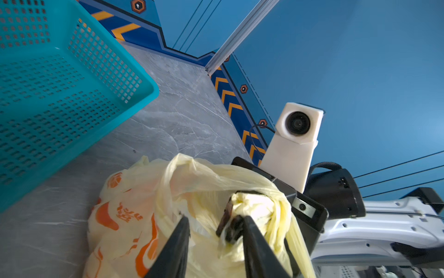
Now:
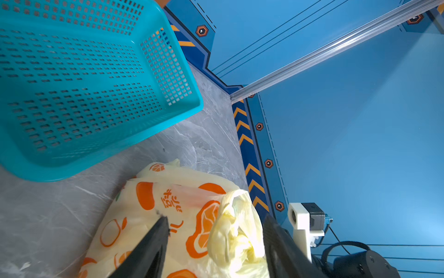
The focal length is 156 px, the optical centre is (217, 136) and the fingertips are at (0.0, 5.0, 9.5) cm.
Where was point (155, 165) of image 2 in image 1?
[113, 177]
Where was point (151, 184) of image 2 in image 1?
[107, 204]
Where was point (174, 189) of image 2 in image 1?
[124, 200]
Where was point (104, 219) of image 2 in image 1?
[88, 243]
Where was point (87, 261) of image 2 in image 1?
out of view
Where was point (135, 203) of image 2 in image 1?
[102, 228]
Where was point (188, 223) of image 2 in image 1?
[145, 231]
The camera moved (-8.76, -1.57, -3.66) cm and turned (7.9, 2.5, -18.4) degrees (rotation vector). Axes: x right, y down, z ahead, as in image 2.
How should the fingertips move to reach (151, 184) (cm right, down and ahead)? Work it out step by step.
In image 1: (107, 204)
Lens distortion: small
With the camera's turn undone = (107, 204) rotated by (-7.9, -2.5, 18.4) degrees = (69, 190)
Parallax in x = 69 - 151 = -82 px
Pixels from centre = 69 - 217 = -148 px
Depth = (focal length * move right - pixels from centre * move ahead) / parallax = (156 * (-8.76) - (-148) * (-3.66)) / (-82) = (-1366.56 - 541.68) / (-82) = -1908.24 / (-82) = 23.3 cm
Right of the camera ~ -9.8 cm
Down from the camera ~ 6.8 cm
From the fingertips = (right, down, depth) - fingertips = (-9.8, 6.8, 23.3) - (0.0, 5.0, 9.5) = (-9.8, 1.8, 13.8) cm
Is that point where the fingertips would close? no
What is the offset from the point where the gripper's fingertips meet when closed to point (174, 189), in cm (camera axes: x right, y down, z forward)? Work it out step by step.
In image 1: (124, 200)
Lens distortion: small
With the camera's turn undone = (124, 200) rotated by (-7.9, -2.5, 18.4) degrees = (88, 191)
Parallax in x = 88 - 174 = -86 px
Pixels from centre = 88 - 217 = -129 px
Depth = (focal length * move right - pixels from centre * move ahead) / parallax = (156 * (-8.76) - (-129) * (-3.66)) / (-86) = (-1366.56 - 472.14) / (-86) = -1838.7 / (-86) = 21.4 cm
Right of the camera ~ -5.9 cm
Down from the camera ~ 6.8 cm
From the fingertips = (right, down, depth) - fingertips = (-5.9, 6.8, 21.4) - (0.0, 5.0, 9.5) = (-5.9, 1.8, 11.9) cm
Is that point where the fingertips would close? no
